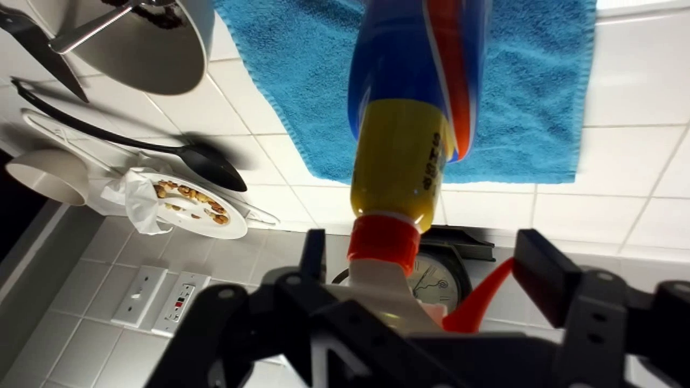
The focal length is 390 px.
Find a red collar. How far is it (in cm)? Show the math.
Location: (384, 242)
Edges: (351, 233), (418, 251)
Size in the image = √((418 - 351)² + (251 - 233)²) = 69 px
Real size ≈ 3.1 cm
Distance from the camera = focal length × real size / size in the image = 390 × 3.1 / 69 = 17.5 cm
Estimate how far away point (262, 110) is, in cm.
47.8
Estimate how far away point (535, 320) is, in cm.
56.1
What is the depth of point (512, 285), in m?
0.591
